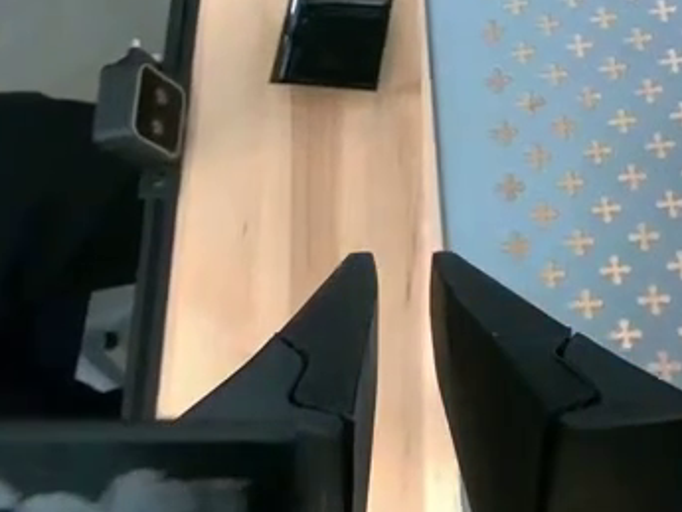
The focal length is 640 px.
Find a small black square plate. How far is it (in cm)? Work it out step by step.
Pixel: (333, 34)
Edge pixels: (281, 32), (383, 41)
Apparent size = sqrt((383 - 281)^2 + (41 - 32)^2) = 102 px
True size: about 6.2 cm
Depth = focal length * true size / apparent size = 640 * 6.2 / 102 = 38.9 cm
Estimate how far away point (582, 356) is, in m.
0.069
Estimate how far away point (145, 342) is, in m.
0.348
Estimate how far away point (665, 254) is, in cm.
16.1
